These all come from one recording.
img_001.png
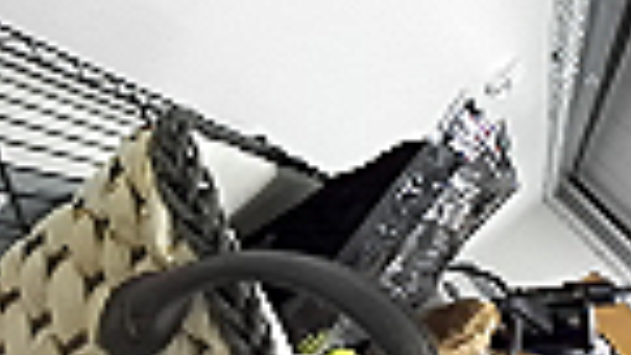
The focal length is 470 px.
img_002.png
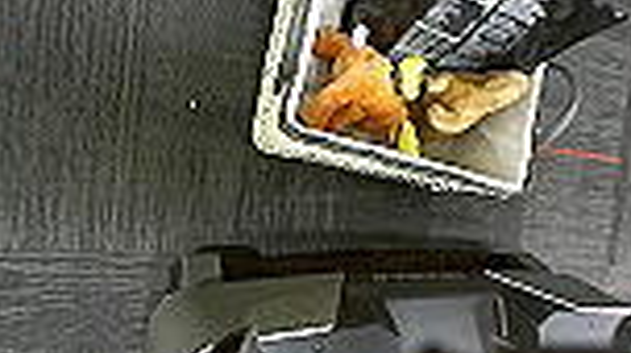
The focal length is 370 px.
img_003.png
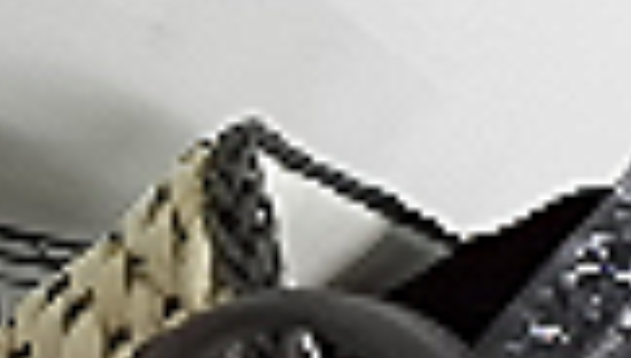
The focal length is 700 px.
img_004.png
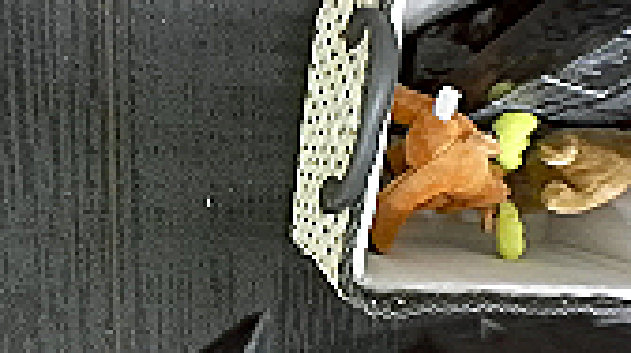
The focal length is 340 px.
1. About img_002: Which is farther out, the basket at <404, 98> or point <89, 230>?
the basket at <404, 98>
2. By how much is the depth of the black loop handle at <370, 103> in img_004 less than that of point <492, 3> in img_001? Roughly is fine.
94 cm
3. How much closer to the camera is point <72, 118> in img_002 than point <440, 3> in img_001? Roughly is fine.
51 cm
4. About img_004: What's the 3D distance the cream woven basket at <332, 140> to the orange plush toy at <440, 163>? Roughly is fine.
10 cm
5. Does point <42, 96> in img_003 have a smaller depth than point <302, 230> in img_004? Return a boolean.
false
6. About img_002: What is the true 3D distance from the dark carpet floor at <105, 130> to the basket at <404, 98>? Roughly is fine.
44 cm
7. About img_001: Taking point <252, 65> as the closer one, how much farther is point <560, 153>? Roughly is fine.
184 cm
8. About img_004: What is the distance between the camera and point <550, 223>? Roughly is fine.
46 cm
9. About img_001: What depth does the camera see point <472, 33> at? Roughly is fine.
118 cm
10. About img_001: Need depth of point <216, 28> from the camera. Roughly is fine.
74 cm
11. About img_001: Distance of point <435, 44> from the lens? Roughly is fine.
112 cm
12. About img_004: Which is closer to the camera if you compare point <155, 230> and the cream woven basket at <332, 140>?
the cream woven basket at <332, 140>
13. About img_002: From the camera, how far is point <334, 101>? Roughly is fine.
51 cm
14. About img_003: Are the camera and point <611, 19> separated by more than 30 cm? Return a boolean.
true
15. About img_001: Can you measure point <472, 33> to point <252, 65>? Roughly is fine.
63 cm
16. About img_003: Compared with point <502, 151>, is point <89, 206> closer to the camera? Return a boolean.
true
